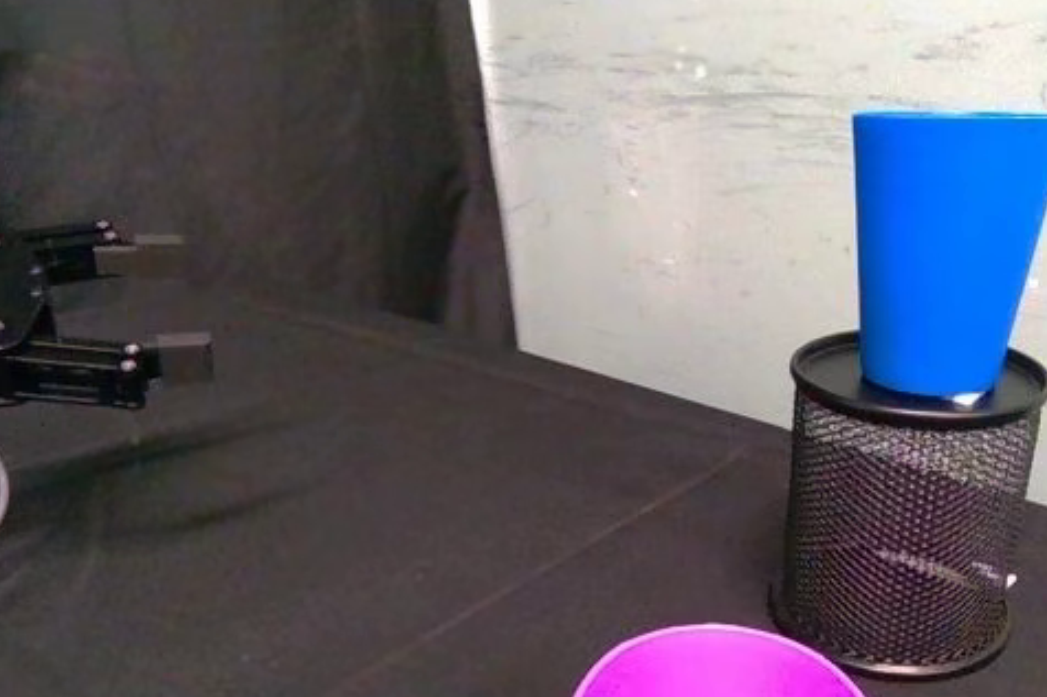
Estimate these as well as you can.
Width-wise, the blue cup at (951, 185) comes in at 5 cm.
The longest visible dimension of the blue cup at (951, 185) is 8 cm.
